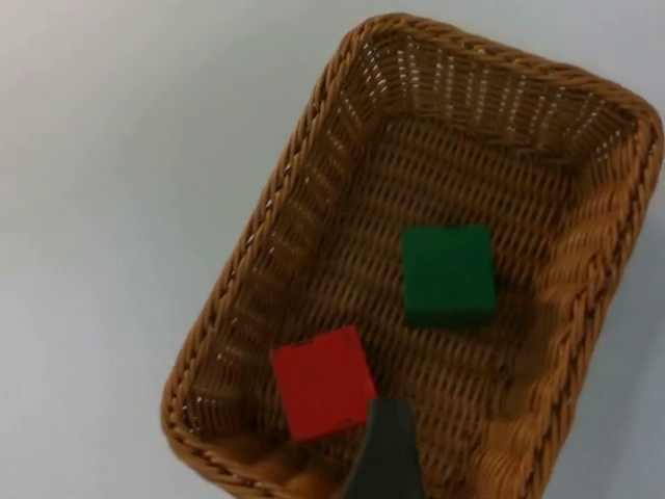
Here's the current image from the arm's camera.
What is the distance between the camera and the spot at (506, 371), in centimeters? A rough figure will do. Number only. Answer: 37
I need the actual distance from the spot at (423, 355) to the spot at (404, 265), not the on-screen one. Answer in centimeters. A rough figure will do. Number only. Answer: 7
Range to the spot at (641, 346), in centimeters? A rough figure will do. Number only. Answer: 38
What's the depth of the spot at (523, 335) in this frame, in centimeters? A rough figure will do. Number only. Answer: 37
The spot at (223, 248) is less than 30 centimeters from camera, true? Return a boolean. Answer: false
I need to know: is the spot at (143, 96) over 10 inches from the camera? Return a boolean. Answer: true
